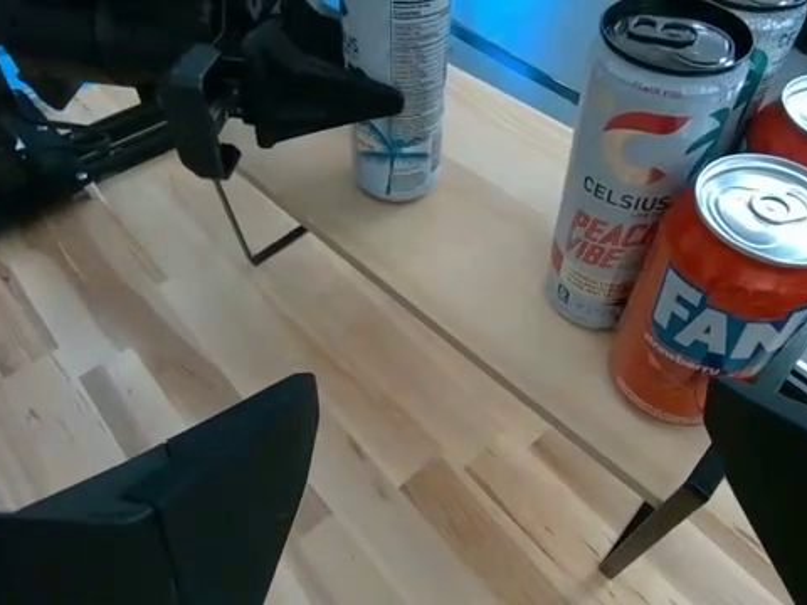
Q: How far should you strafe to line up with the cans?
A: Right 0.076 metres
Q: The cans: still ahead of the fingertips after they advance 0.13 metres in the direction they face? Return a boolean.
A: False
